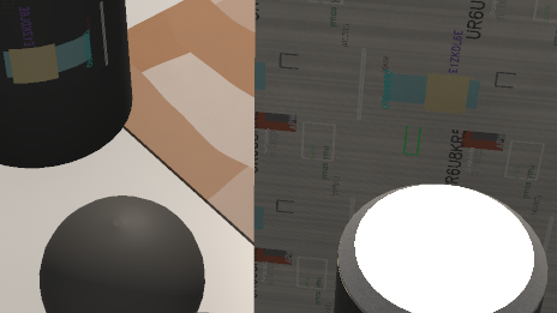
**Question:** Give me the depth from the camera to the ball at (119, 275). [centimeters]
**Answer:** Approx. 46 cm

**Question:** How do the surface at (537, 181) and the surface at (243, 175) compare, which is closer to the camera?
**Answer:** The surface at (537, 181)

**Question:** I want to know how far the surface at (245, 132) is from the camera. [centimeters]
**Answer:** Approx. 57 cm

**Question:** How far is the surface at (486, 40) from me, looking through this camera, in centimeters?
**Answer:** Approx. 39 cm

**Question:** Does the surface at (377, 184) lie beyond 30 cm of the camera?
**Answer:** Yes

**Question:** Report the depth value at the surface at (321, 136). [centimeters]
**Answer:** Approx. 42 cm

